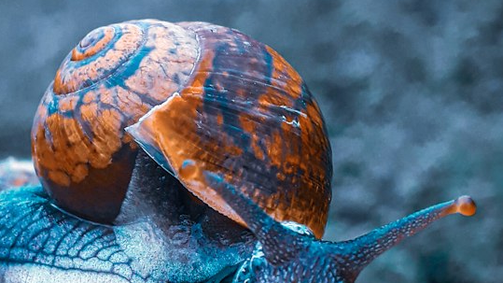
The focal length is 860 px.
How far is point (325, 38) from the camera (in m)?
0.13
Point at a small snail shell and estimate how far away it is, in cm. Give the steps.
Location: (182, 122)
Edges: (42, 102), (328, 146)
Size in pixels = √((328 − 42)² + (146 − 102)²) = 289 px
Real size ≈ 2.8 cm
Distance from the camera = focal length × real size ÷ size in pixels = 860 × 2.8 ÷ 289 = 8.3 cm
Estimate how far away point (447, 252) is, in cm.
11.5
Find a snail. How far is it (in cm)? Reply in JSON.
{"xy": [175, 214], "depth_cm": 8.6}
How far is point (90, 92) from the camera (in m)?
0.08
